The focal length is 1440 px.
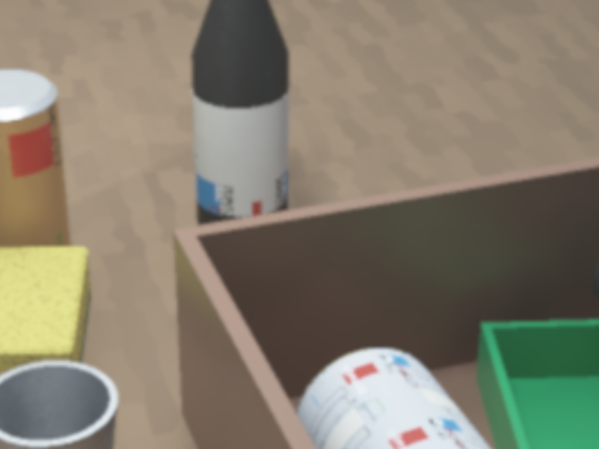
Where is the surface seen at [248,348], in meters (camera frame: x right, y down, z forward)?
(-0.023, 0.056, 0.652)

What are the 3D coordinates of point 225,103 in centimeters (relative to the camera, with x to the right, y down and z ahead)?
(-4.5, -7.3, 87.5)

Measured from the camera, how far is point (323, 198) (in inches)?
40.04

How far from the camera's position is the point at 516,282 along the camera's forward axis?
82.5 centimetres

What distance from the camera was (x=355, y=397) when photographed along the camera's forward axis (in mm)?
665

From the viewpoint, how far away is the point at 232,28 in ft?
2.821

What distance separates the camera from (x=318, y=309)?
787mm

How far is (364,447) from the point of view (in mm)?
639

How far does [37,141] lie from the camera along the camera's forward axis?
87.5 cm

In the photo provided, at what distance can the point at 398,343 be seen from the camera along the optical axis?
0.818 metres
